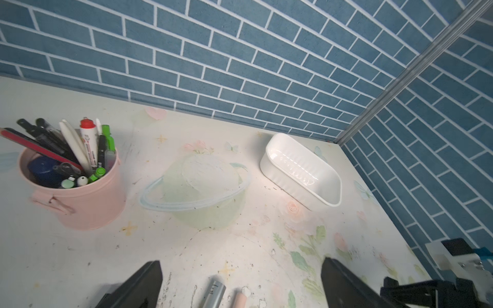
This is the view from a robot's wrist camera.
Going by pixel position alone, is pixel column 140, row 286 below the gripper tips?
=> Yep
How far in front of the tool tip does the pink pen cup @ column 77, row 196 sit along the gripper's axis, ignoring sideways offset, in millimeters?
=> 110 millimeters
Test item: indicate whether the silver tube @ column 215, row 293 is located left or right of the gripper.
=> Left
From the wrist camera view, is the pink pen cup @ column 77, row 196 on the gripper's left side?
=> Yep
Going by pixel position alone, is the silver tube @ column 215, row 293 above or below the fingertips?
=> Below
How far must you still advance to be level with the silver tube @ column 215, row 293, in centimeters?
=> 10.1 centimeters
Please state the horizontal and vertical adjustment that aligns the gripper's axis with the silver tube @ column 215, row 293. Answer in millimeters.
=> Left 42 millimeters and down 213 millimeters
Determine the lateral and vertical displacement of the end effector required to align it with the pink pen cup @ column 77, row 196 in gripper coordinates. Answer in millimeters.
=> Left 200 millimeters and down 40 millimeters
